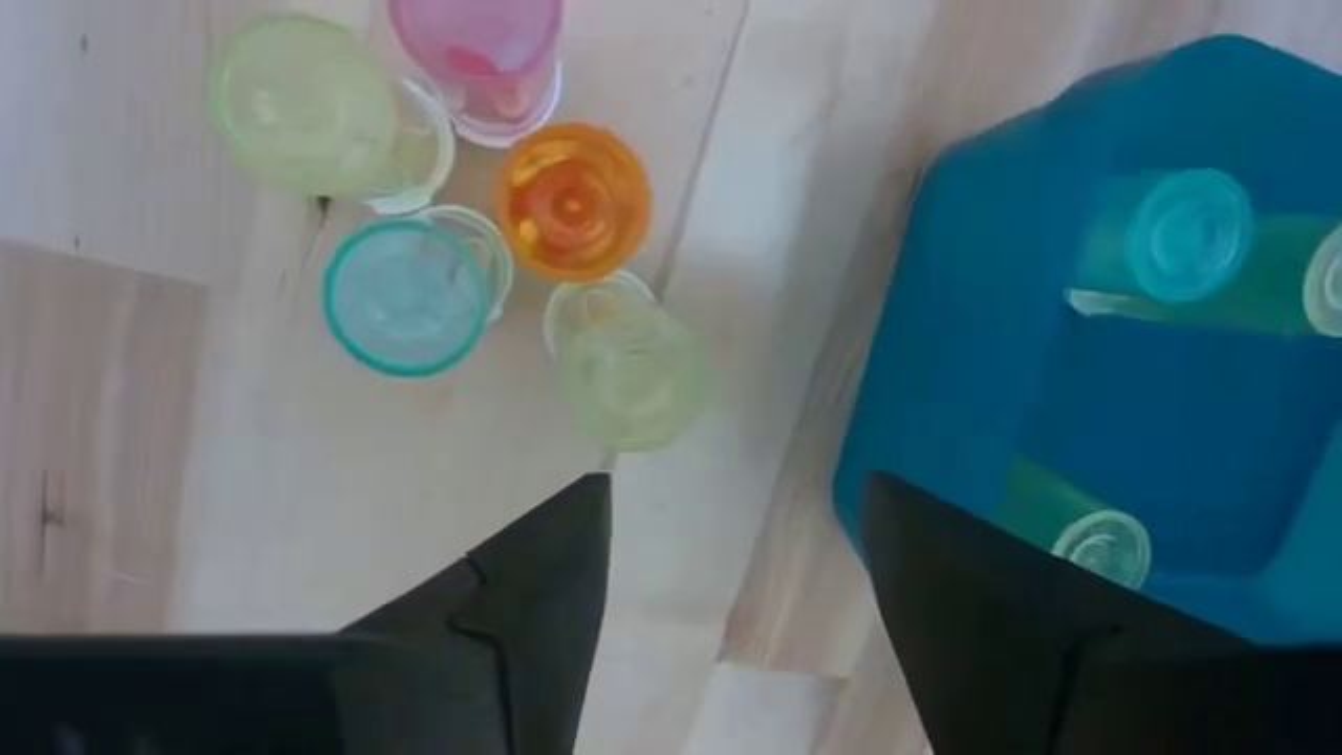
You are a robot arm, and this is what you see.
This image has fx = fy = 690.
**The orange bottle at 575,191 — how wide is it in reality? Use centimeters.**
2.1 cm

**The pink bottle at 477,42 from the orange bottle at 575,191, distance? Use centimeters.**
2.2 cm

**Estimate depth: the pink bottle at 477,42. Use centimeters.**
8.8 cm

